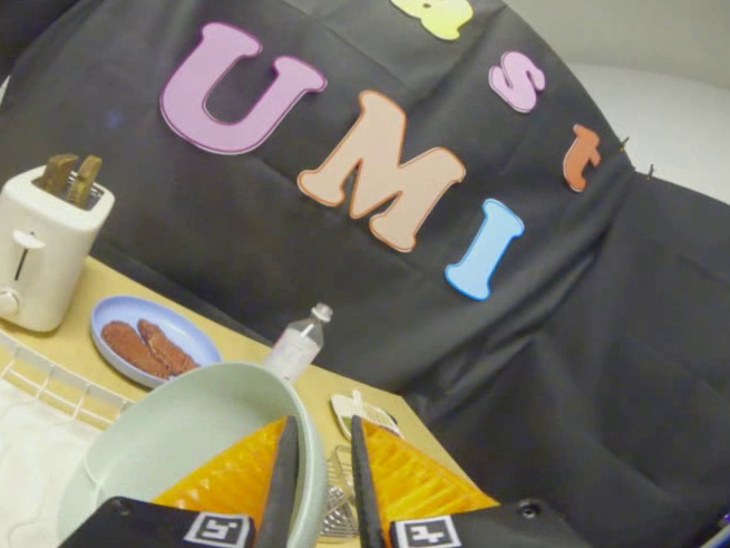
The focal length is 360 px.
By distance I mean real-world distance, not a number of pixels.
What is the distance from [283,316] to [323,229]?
0.251 meters

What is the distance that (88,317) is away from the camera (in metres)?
0.431

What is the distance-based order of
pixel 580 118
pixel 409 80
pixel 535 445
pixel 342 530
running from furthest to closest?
pixel 580 118 → pixel 535 445 → pixel 409 80 → pixel 342 530

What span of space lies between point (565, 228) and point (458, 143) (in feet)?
1.774

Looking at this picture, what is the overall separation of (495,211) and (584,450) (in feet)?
2.841

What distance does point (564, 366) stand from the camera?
1.033 metres

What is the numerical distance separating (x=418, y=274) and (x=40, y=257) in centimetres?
81.7

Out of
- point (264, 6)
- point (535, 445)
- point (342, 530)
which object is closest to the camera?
point (342, 530)

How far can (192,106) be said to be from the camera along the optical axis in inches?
24.77

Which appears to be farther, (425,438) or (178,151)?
(425,438)

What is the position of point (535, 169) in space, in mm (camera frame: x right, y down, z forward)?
(532, -369, 1004)

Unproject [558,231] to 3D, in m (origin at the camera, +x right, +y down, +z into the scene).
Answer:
(0.655, -0.163, 1.103)

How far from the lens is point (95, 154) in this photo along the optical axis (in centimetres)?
57.8

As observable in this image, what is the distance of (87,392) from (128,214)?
51.3 cm

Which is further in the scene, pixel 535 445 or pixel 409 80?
pixel 535 445

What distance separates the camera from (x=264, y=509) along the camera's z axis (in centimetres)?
7.5

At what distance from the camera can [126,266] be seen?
2.228 ft

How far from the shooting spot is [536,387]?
104.7 cm

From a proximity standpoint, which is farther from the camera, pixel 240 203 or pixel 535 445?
pixel 535 445

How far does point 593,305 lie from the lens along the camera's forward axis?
3.586ft

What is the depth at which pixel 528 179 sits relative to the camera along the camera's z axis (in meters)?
1.001

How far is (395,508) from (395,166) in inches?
33.04

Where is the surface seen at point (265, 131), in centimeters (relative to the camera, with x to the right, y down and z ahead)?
(-20.7, -35.0, 70.4)
